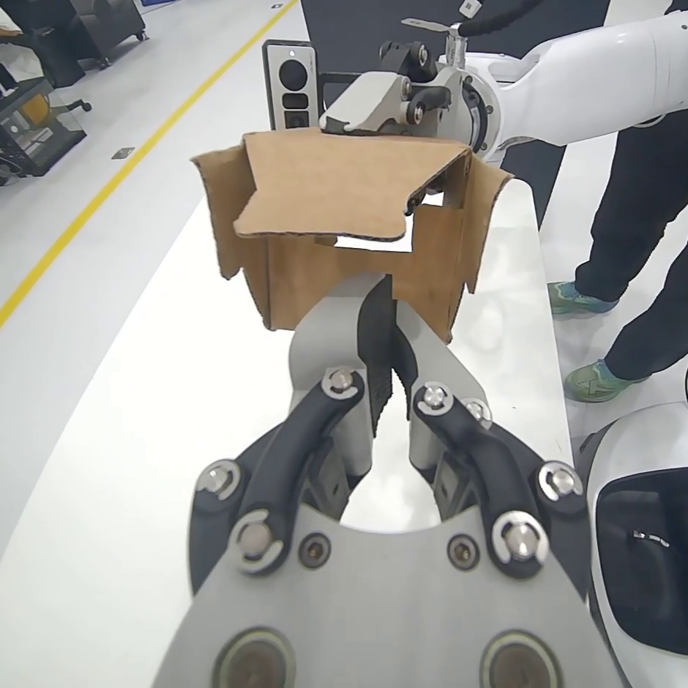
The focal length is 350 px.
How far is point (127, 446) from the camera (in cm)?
39.5
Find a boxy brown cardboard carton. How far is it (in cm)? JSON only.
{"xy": [282, 195], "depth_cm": 9.2}
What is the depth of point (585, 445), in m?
0.86
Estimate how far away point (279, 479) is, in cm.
6.7
